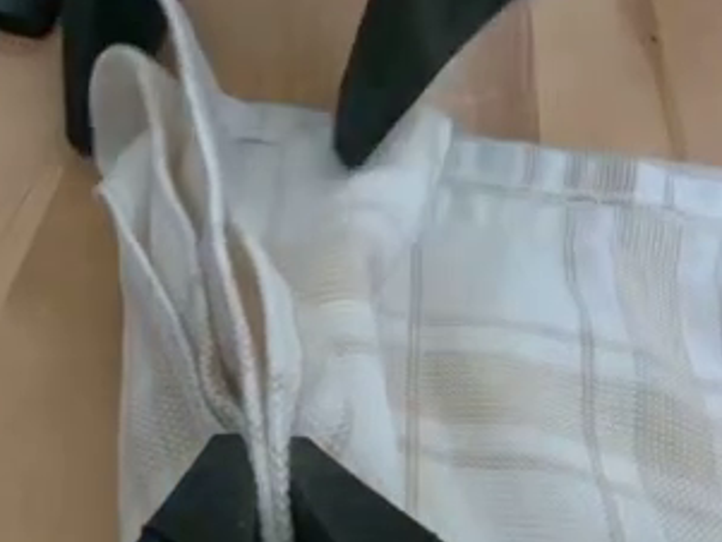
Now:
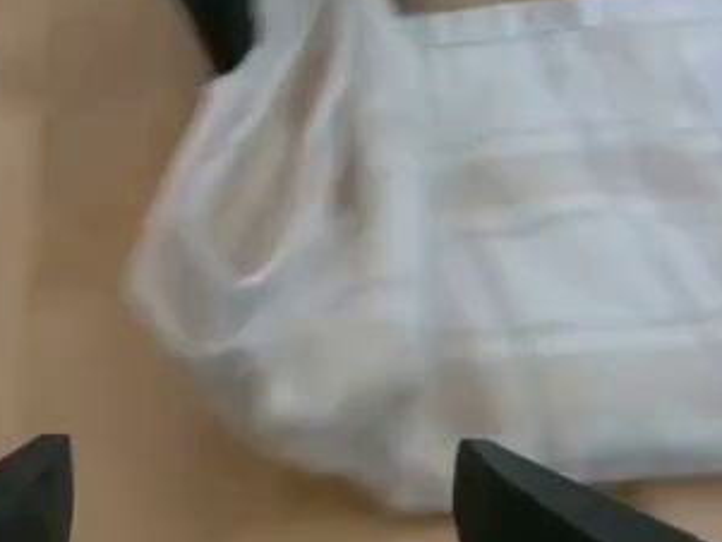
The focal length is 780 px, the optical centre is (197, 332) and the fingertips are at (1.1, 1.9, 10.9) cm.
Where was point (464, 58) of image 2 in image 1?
[475, 207]
